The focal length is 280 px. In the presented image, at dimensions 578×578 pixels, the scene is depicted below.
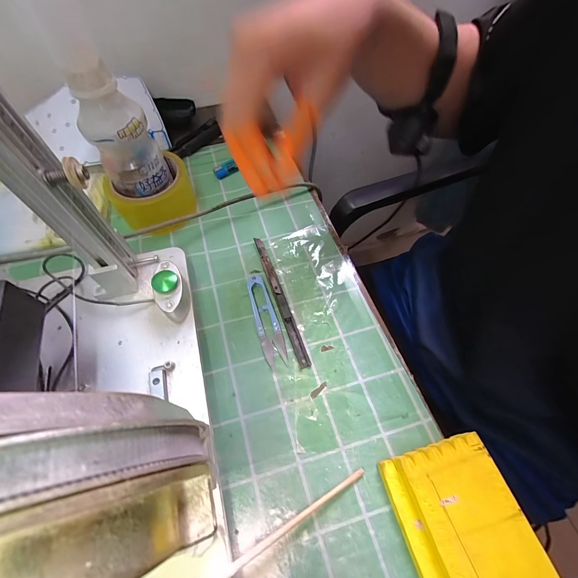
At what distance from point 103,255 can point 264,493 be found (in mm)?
242

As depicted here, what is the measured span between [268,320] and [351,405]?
0.115m

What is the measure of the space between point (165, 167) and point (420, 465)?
0.388m

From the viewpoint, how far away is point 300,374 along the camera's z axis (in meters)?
0.263

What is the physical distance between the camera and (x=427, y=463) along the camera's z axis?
0.674 feet

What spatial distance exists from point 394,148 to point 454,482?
0.316m

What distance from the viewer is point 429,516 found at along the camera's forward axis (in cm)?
19.0

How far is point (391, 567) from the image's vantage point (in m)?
0.192

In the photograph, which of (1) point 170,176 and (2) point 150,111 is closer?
(1) point 170,176

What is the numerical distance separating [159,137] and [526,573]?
1.937 ft

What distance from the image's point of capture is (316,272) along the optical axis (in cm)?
32.4

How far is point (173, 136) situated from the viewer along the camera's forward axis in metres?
0.427

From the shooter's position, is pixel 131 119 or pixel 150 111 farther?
pixel 150 111

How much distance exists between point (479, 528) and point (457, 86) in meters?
0.415

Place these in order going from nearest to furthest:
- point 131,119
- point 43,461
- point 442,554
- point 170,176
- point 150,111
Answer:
point 43,461
point 442,554
point 131,119
point 170,176
point 150,111

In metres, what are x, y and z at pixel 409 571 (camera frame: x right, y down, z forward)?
(0.087, 0.205, 0.192)

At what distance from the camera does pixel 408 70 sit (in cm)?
26.5

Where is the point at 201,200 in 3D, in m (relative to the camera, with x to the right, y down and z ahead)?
(-0.119, -0.119, 0.381)

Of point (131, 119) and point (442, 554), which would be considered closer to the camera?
point (442, 554)

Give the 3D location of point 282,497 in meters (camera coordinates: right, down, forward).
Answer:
(-0.006, 0.168, 0.213)

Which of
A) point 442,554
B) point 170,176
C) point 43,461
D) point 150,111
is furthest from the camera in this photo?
point 150,111

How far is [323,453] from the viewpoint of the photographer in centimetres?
22.9

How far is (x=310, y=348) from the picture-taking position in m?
0.277
